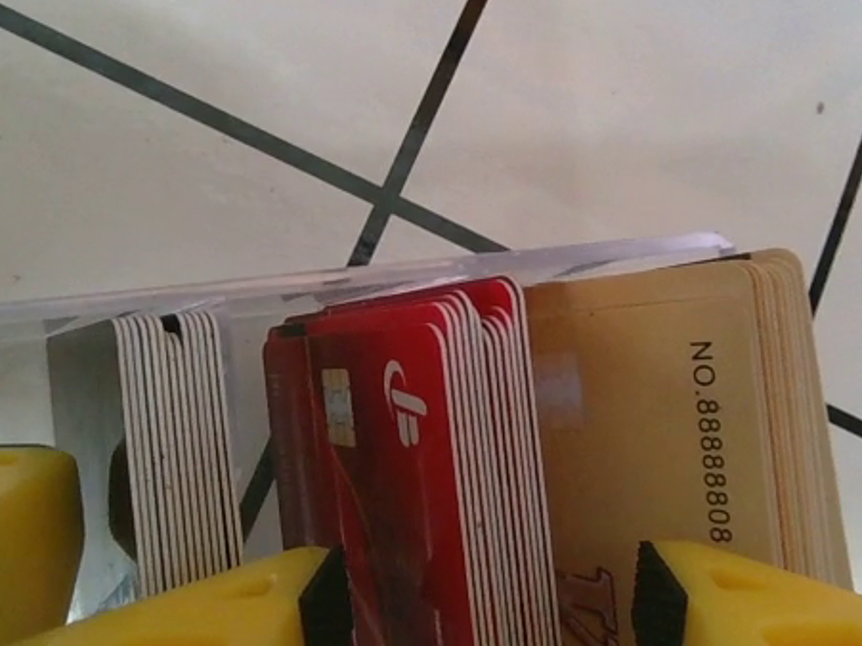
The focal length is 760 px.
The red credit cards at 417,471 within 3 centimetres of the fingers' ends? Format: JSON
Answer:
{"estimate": true}
